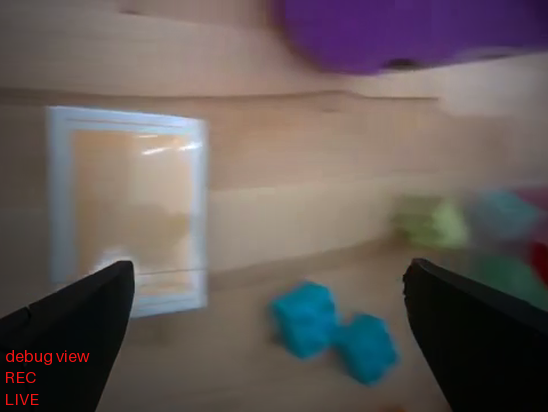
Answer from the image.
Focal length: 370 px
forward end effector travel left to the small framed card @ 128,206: 57 mm
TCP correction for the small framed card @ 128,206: 57 mm left and 1 mm up
